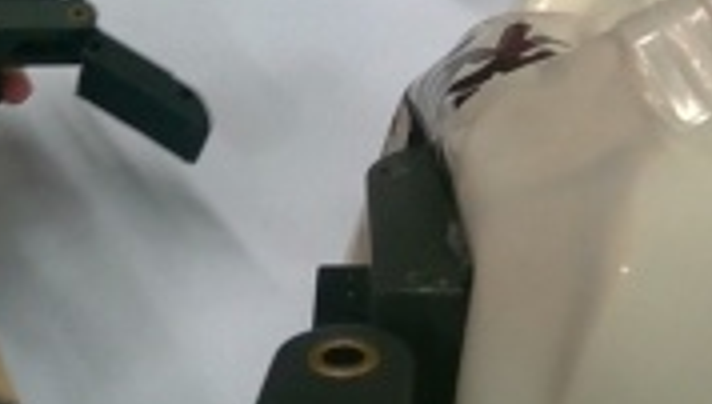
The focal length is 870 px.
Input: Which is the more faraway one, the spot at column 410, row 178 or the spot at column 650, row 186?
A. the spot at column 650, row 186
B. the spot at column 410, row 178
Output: B. the spot at column 410, row 178
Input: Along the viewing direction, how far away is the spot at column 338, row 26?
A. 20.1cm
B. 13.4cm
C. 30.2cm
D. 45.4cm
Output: C. 30.2cm
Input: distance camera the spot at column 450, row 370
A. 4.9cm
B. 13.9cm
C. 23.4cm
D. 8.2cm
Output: D. 8.2cm
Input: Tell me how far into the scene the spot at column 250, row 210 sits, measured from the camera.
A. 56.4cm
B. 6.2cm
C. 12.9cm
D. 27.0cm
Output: D. 27.0cm
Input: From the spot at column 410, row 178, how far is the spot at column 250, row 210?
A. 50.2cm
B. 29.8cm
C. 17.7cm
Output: C. 17.7cm
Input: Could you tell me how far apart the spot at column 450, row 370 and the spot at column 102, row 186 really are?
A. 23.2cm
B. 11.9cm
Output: A. 23.2cm
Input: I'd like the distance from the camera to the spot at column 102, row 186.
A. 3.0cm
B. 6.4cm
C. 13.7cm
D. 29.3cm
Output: D. 29.3cm
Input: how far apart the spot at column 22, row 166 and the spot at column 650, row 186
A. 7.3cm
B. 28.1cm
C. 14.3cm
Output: B. 28.1cm
